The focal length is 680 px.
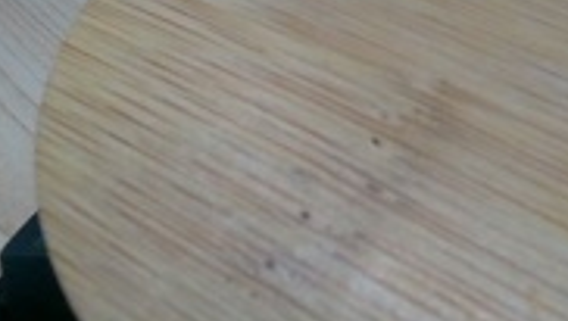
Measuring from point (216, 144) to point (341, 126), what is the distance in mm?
13

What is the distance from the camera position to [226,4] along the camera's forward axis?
0.080 meters

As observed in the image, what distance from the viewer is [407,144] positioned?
2.62 inches

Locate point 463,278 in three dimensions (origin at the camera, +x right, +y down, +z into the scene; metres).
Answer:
(0.016, 0.010, 0.059)

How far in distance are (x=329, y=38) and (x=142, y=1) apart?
23 millimetres

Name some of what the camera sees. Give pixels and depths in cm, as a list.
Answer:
- round bamboo lid (469, 160): 6.5 cm

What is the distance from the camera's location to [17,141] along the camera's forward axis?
0.164 meters

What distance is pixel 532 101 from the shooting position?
68 millimetres

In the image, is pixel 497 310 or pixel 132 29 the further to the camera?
pixel 132 29

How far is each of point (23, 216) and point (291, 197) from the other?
0.104m

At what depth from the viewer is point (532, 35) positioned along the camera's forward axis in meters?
0.073

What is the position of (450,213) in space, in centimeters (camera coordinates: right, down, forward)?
(1.6, 0.5, 6.2)

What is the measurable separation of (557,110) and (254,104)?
3.1 cm

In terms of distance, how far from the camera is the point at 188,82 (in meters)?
0.074

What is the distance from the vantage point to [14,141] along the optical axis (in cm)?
16.5

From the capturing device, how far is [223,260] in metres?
0.062
